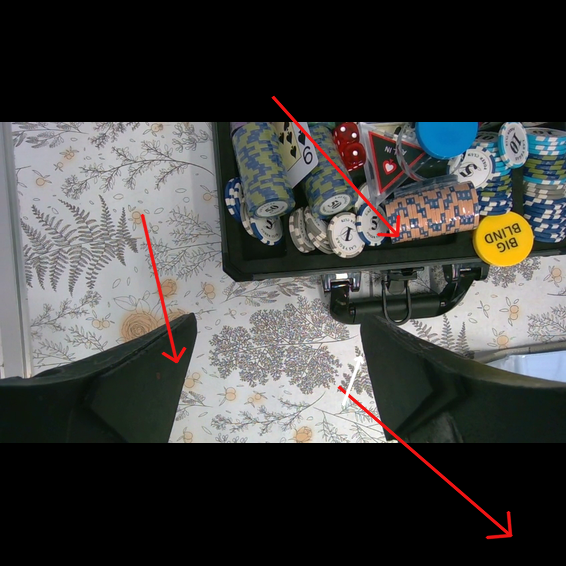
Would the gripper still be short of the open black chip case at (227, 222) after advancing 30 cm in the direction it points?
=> no
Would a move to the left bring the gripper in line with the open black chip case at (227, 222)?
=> yes
